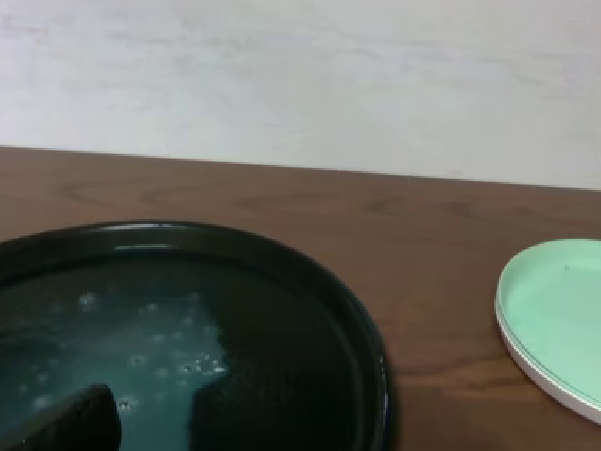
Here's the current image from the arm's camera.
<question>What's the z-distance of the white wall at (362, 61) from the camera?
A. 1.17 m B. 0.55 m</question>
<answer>B</answer>
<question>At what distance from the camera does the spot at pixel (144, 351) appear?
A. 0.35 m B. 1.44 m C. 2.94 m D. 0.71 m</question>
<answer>A</answer>
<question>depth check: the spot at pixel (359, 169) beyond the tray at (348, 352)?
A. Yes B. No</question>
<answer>A</answer>
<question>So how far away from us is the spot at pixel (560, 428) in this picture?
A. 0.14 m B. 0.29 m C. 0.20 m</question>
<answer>B</answer>
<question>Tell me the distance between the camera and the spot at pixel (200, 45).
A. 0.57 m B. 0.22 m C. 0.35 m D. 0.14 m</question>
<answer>A</answer>
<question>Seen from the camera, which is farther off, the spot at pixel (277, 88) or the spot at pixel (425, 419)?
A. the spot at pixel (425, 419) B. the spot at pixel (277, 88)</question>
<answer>B</answer>
